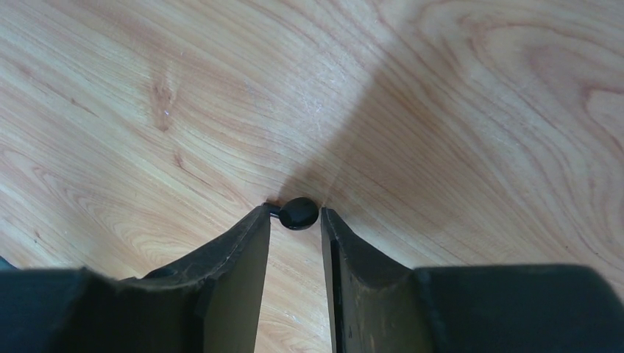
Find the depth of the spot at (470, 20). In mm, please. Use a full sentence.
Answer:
Measured from the camera, the spot at (470, 20) is 98 millimeters away.
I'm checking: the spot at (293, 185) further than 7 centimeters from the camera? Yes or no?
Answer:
Yes.
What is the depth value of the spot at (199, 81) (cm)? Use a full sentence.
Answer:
The depth of the spot at (199, 81) is 14.6 centimeters.
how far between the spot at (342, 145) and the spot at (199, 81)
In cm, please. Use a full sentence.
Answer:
From the spot at (342, 145) to the spot at (199, 81) it is 7.3 centimeters.
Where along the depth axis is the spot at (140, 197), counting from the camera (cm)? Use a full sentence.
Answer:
The depth of the spot at (140, 197) is 20.0 centimeters.
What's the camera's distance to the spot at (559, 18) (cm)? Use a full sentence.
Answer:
From where the picture was taken, the spot at (559, 18) is about 9.0 centimeters away.
